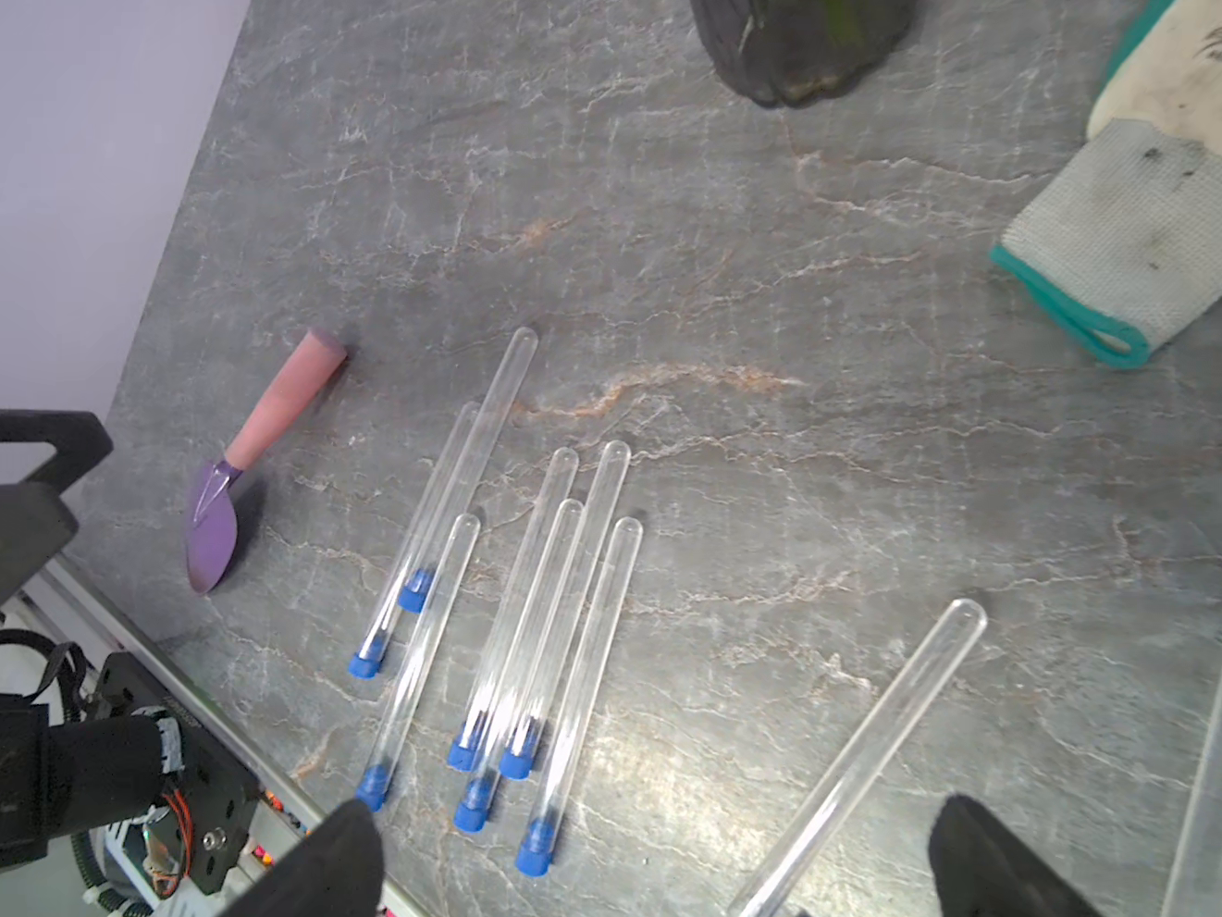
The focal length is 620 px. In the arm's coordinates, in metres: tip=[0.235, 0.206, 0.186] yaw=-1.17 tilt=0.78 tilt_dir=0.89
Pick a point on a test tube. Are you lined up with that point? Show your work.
Test tube: pixel (892, 719)
Going straight down, the gripper lands at: (843, 708)
Gap right in the image ~ 0.019 m
Gap up in the image ~ -0.002 m
Image right, in the arm's axes = (cos(yaw), sin(yaw)) = (cos(-1.17), sin(-1.17)) = (0.390, -0.921)
Image up, in the arm's axes = (-sin(yaw), cos(yaw)) = (0.921, 0.390)
Move = gap right * image right + gap up * image up = 0.019 * (0.390, -0.921) + (-0.002) * (0.921, 0.390) = (0.006, -0.018) m
New position = tip + move = (0.235, 0.206) + (0.006, -0.018) = (0.241, 0.188) m
Length of the move = sqrt(0.006**2 + (-0.018)**2) = 0.019 m
Lined up (within 0.02 m)? 0.019 < 0.02, so yes
